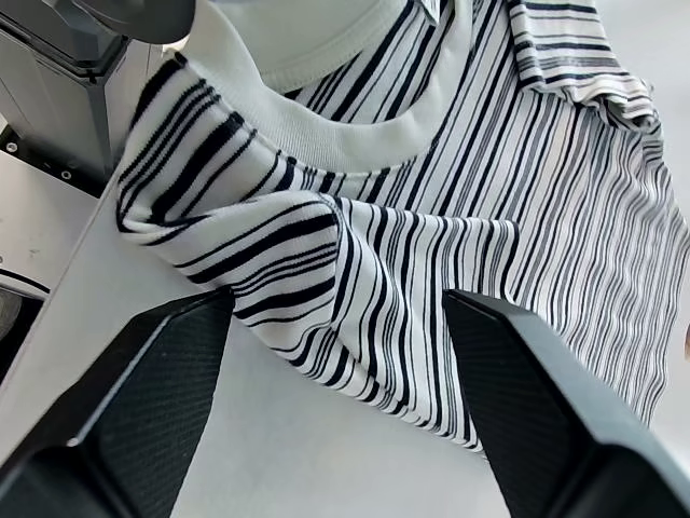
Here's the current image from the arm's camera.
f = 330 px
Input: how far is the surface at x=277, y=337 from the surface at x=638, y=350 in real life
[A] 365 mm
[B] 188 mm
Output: [A]
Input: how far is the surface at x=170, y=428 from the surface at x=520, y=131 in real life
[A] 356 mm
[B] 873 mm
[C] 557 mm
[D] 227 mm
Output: [D]
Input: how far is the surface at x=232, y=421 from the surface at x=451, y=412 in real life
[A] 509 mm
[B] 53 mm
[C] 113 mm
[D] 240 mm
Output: [C]
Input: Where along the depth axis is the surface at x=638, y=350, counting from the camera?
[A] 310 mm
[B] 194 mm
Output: [A]
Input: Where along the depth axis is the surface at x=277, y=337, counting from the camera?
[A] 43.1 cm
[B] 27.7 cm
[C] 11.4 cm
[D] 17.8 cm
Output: [C]
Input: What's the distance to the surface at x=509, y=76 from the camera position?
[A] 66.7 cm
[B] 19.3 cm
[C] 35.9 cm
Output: [B]
